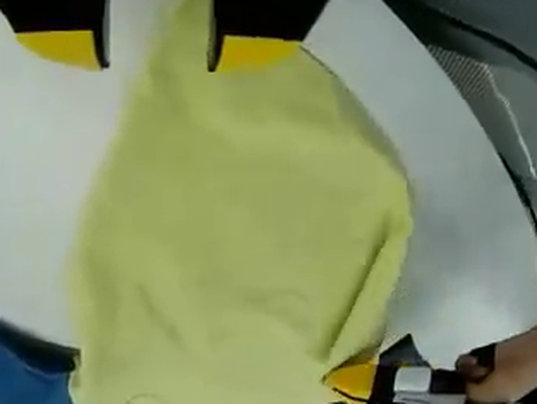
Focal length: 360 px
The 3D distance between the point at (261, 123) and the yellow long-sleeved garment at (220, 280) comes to 0.101 metres.
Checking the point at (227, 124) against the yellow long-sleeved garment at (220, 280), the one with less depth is the point at (227, 124).
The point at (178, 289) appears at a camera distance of 0.211 metres.
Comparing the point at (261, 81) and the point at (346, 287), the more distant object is the point at (346, 287).
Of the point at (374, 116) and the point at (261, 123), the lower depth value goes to the point at (261, 123).
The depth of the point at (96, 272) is 0.178 metres.
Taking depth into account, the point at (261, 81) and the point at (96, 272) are 0.133 metres apart.
